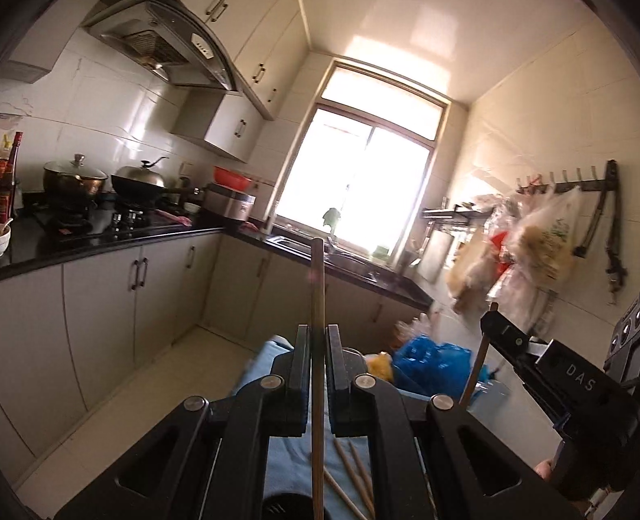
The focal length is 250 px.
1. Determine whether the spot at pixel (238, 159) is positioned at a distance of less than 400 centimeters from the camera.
yes
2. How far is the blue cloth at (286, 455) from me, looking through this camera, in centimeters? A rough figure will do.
I'd say 30 centimeters.
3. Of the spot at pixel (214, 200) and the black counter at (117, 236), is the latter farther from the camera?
no
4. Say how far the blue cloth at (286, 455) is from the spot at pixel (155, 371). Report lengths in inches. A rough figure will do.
Close to 46 inches.
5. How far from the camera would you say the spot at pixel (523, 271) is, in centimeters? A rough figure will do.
It's 62 centimeters away.
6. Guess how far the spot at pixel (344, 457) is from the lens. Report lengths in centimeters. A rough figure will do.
It's about 33 centimeters away.
